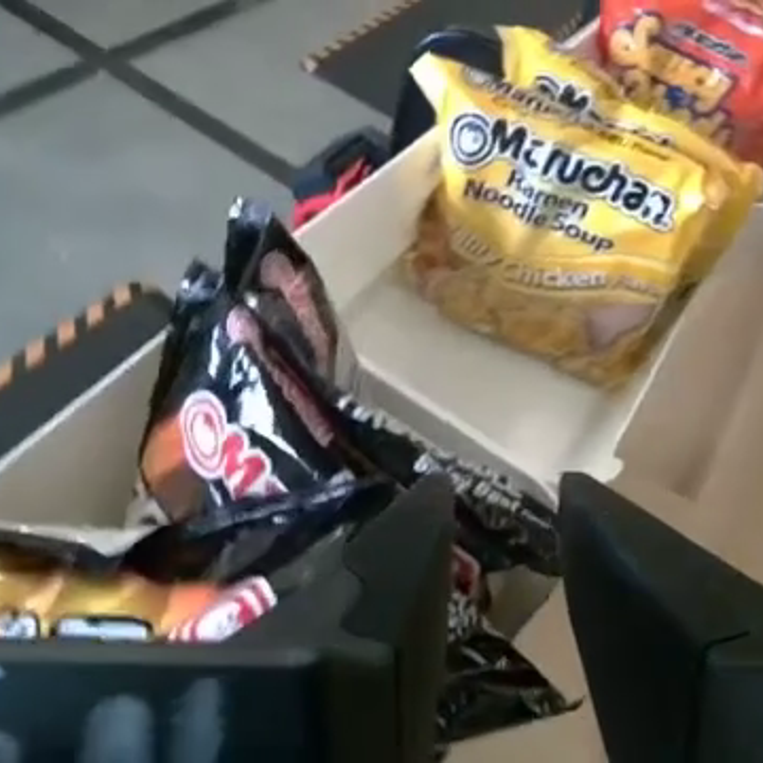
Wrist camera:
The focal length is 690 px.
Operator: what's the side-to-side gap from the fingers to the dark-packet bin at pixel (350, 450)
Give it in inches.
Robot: Roughly 1.4 in to the left.
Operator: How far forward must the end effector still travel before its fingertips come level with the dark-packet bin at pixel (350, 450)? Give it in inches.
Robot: Still 2.2 in.
